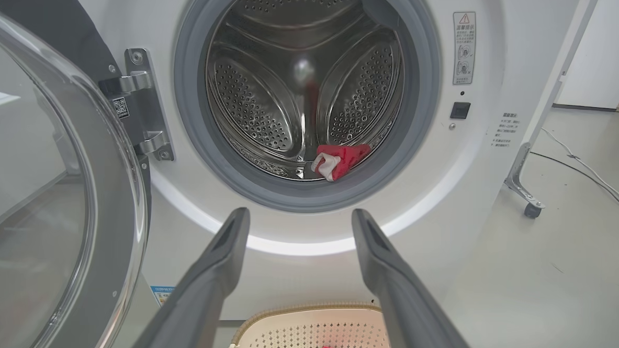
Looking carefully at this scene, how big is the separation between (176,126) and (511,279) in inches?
33.57

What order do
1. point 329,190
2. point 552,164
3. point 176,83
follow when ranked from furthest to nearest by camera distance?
1. point 552,164
2. point 329,190
3. point 176,83

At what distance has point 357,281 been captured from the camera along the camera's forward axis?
1.483 ft

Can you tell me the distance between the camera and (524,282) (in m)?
0.66

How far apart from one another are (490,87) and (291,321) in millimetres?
439

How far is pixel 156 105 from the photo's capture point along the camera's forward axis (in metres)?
0.30

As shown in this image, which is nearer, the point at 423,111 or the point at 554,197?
the point at 423,111

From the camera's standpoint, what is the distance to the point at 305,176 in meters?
0.43

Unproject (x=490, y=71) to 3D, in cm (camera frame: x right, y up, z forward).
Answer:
(21.1, 11.9, 29.7)

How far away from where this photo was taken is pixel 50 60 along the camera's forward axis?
136 millimetres

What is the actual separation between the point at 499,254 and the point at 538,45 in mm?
677

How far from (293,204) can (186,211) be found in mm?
157

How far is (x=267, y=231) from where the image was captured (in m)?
0.41

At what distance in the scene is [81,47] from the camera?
20.7 cm

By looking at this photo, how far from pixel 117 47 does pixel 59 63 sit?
16.4 centimetres

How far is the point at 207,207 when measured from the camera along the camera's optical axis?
387 mm

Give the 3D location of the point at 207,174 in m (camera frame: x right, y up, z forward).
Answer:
(-0.144, -0.002, 0.361)

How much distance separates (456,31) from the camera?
281 mm

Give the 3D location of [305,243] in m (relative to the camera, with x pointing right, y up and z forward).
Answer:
(-0.007, -0.114, 0.421)

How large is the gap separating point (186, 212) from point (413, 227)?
1.112 feet

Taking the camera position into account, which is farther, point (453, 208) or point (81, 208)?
point (453, 208)

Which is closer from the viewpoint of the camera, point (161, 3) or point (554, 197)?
point (161, 3)

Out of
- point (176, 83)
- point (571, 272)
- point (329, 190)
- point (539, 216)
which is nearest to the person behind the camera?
point (176, 83)
